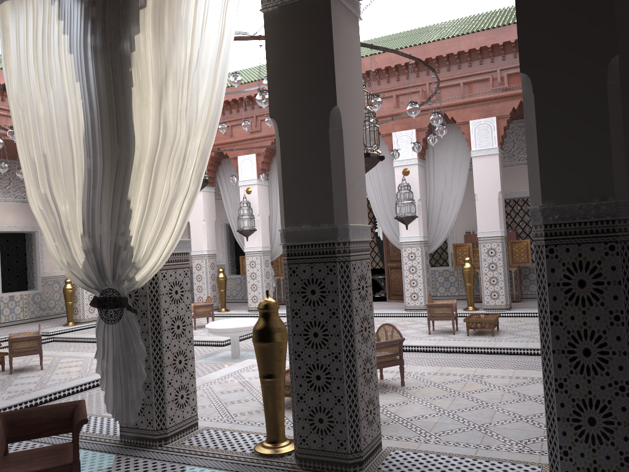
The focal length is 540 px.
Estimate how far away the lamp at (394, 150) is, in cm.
465.0
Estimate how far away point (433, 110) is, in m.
3.349
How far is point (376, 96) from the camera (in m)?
2.871
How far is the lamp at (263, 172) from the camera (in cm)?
555.9
